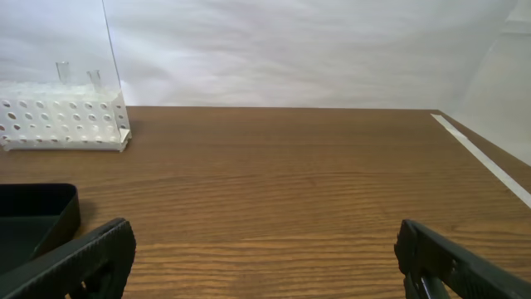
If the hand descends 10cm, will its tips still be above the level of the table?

Yes

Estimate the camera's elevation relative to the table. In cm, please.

25.0cm

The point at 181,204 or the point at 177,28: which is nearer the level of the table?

The point at 181,204

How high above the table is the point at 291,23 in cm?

18.1cm

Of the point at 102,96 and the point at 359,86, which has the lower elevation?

The point at 359,86

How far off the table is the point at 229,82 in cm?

5.7cm

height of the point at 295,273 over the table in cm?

0.0cm

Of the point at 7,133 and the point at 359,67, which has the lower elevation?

The point at 7,133

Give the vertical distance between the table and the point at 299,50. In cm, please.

12.9cm

